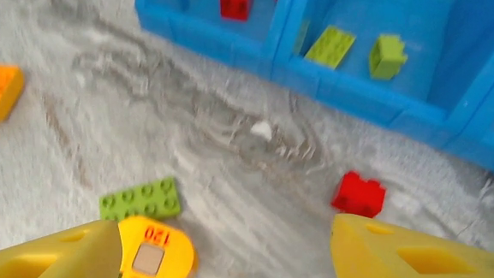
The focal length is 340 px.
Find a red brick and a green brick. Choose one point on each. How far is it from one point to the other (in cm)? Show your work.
Red brick: pixel (359, 193), depth ~ 24.8 cm
Green brick: pixel (141, 198), depth ~ 27.4 cm
Gap in the image plane ~ 16.9 cm
Depth gap = 27.4 - 24.8 = 2.6 cm
Distance = sqrt(gap in the image plane**2 + depth gap**2) = sqrt(16.9**2 + 2.6**2) = 17.1 cm
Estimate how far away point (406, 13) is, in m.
0.39
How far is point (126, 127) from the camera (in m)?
0.32
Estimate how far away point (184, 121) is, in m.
0.32
